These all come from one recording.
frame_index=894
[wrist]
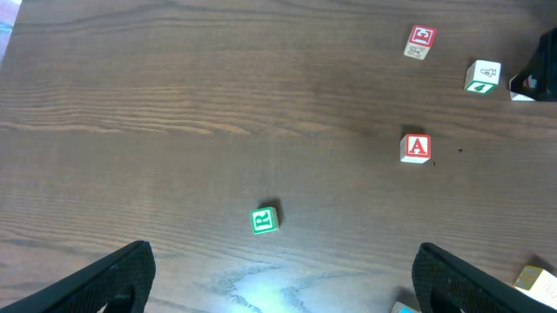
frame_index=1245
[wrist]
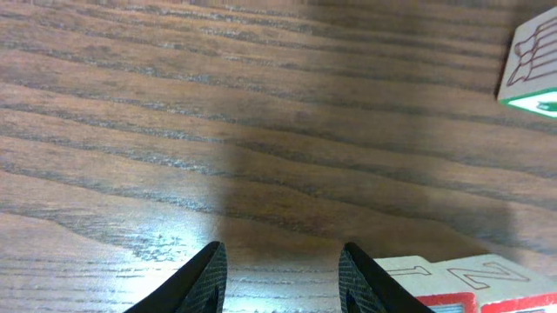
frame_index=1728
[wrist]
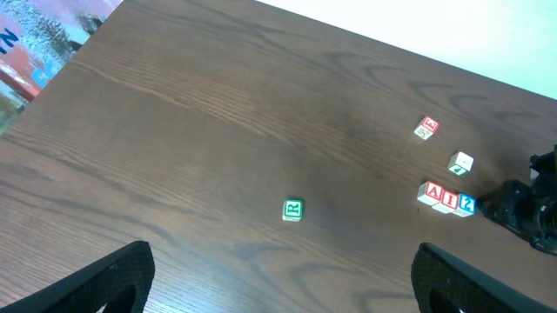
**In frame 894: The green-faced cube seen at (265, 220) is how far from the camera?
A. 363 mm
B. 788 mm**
A

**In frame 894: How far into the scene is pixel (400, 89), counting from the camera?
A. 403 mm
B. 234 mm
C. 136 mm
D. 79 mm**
A

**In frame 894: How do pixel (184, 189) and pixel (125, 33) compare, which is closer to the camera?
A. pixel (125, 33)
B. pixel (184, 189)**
B

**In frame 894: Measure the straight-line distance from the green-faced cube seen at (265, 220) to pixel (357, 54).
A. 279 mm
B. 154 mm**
A

